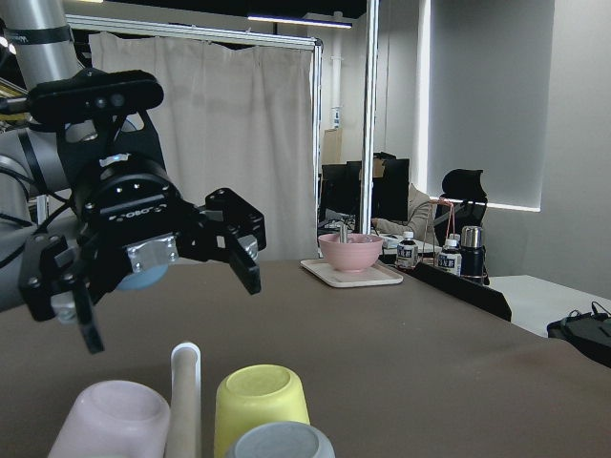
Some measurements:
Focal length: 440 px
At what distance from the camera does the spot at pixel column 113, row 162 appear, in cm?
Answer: 32.2 centimetres
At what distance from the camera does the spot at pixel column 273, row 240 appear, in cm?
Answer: 204.9 centimetres
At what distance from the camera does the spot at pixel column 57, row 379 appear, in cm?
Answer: 63.1 centimetres
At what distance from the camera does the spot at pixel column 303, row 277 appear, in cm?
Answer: 124.8 centimetres
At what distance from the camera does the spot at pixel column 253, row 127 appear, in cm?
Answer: 196.9 centimetres
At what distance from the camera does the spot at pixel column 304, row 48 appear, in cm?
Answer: 195.4 centimetres
